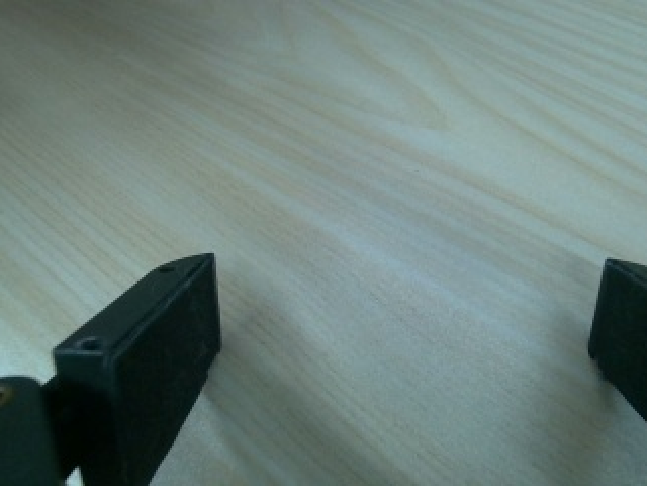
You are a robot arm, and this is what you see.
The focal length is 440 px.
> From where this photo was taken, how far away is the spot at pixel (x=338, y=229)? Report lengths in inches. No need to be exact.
5 inches or so.
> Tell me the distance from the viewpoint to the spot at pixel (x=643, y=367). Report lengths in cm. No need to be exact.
7 centimetres from the camera.
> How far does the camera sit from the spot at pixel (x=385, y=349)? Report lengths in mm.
The camera is 102 millimetres from the spot at pixel (x=385, y=349).
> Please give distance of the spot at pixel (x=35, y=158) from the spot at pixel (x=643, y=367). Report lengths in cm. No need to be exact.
~16 centimetres
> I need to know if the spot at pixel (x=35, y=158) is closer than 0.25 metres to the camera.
Yes
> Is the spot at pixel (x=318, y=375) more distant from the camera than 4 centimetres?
Yes
